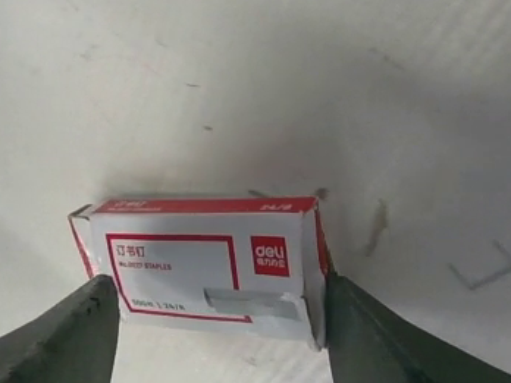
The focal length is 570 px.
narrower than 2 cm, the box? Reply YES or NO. NO
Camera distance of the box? 14.5 cm
